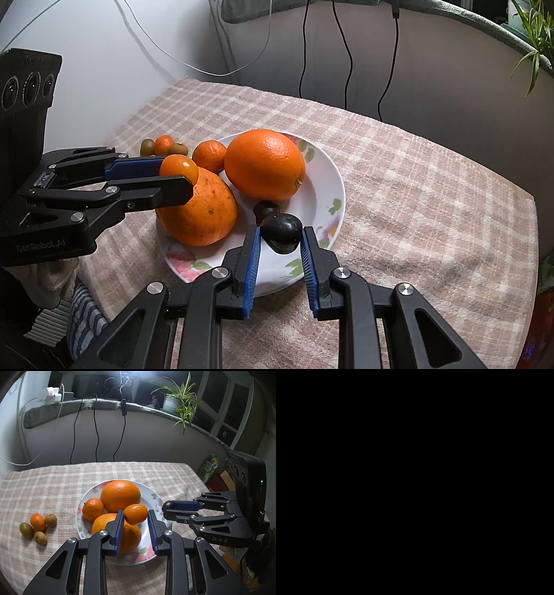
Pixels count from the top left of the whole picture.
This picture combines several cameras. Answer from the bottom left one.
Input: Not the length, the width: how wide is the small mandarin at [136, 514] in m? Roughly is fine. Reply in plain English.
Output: The small mandarin at [136, 514] is roughly 0.03 meters across.
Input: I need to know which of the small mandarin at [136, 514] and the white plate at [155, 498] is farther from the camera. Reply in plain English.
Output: Depth comparison of the small mandarin at [136, 514] and the white plate at [155, 498]: the farther is the white plate.
